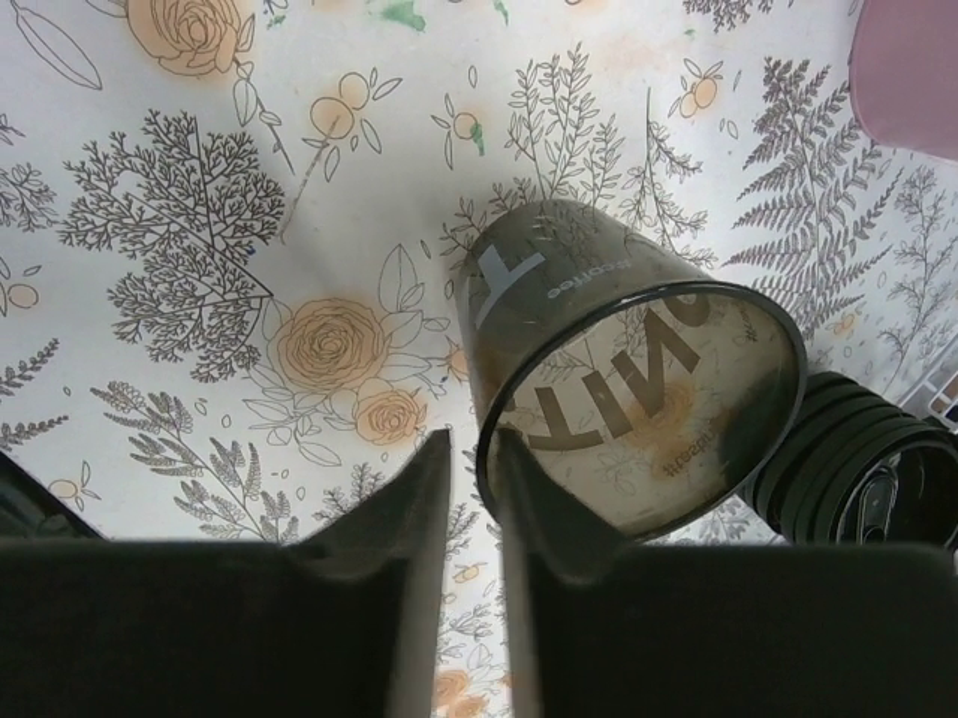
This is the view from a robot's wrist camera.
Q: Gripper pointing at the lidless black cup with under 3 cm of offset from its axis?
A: No
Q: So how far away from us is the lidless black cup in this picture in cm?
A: 18.8 cm
